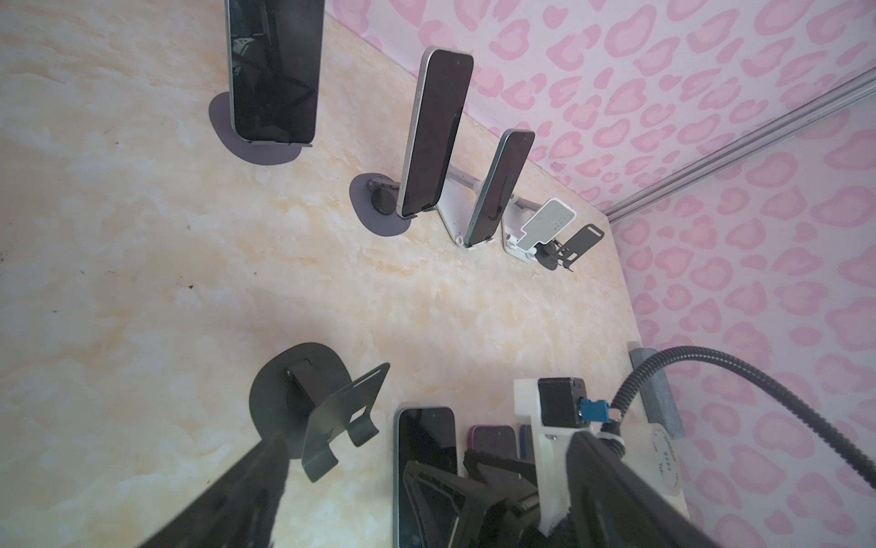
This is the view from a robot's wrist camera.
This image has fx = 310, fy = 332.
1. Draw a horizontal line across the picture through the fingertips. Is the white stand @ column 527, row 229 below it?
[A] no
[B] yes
[A] no
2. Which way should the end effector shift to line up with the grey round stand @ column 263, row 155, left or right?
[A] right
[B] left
[B] left
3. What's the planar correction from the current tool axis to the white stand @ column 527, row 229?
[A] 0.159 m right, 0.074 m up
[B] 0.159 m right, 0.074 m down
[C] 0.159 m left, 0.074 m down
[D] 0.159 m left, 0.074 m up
[B] 0.159 m right, 0.074 m down
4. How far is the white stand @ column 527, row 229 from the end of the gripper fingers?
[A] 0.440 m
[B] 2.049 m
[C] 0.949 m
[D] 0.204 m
[A] 0.440 m
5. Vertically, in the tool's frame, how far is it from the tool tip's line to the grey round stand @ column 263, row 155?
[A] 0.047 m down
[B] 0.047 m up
[B] 0.047 m up
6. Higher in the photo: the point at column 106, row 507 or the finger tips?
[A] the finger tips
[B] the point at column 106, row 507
[A] the finger tips
